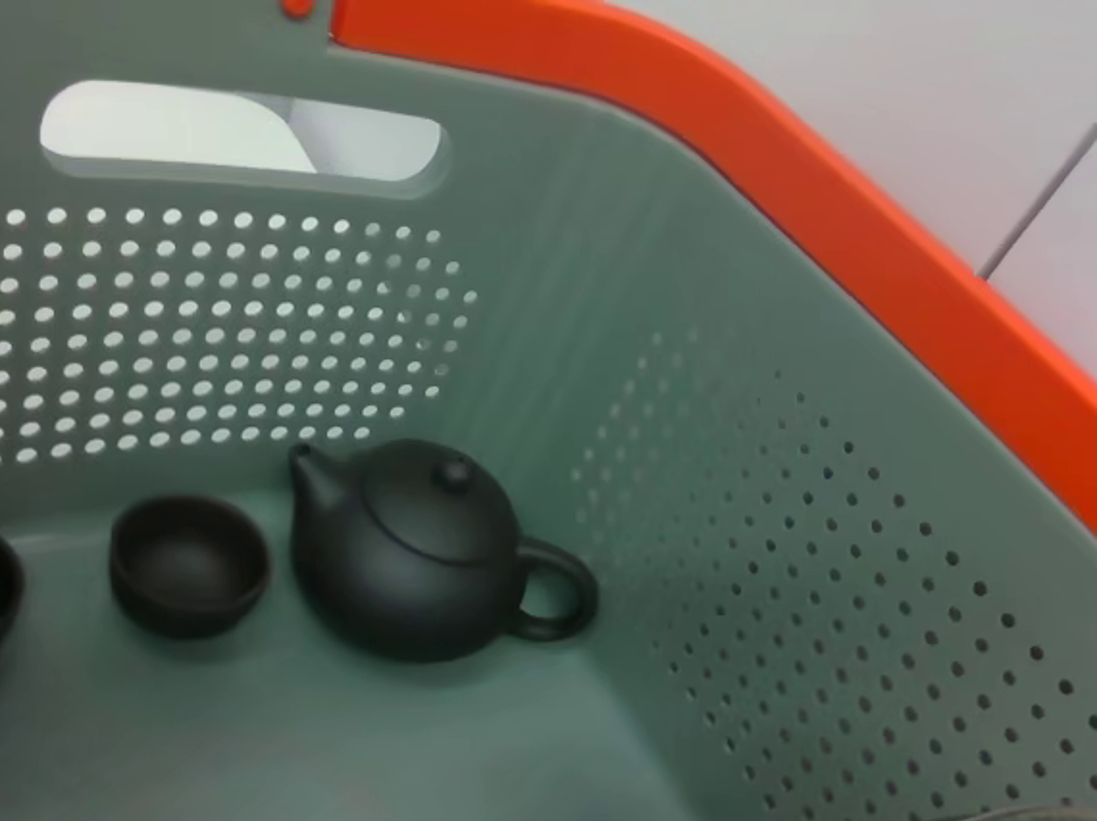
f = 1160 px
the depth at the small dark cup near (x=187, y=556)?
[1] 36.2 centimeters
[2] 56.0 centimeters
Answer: 1
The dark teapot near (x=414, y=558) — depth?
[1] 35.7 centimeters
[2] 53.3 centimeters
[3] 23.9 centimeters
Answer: 1
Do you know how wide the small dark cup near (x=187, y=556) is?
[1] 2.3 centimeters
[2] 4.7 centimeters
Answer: 2
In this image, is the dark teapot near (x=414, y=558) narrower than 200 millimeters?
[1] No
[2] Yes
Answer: 2
